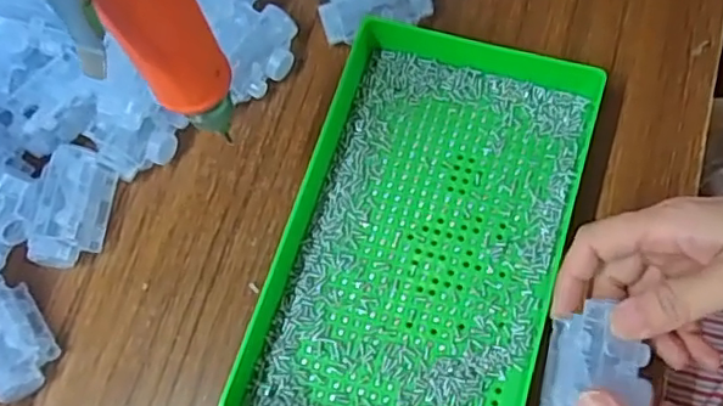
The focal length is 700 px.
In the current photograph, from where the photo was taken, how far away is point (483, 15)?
0.447 metres

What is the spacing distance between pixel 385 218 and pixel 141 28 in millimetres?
178

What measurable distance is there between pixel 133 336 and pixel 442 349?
0.176 metres

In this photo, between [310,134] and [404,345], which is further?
[310,134]

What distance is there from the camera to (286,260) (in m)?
0.391

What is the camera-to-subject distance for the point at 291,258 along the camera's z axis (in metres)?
0.392

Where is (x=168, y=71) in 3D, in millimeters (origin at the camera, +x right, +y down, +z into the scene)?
(-75, -51, 285)

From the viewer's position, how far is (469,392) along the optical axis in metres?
0.355

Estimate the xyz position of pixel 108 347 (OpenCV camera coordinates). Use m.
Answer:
(-0.141, 0.082, 0.401)

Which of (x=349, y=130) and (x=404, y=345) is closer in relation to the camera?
(x=404, y=345)

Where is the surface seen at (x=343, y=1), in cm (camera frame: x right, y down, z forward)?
(-1.0, -12.3, 43.9)

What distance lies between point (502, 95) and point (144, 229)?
0.227m

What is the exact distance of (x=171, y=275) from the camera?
41.3 cm

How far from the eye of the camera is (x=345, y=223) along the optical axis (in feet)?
1.305

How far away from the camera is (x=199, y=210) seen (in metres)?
0.426

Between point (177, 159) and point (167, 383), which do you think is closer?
point (167, 383)

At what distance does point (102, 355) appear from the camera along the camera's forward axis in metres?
0.400

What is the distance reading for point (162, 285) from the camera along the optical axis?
0.412 metres

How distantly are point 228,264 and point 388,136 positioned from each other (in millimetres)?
120

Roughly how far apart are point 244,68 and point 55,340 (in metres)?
0.191

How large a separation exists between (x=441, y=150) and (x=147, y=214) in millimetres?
179
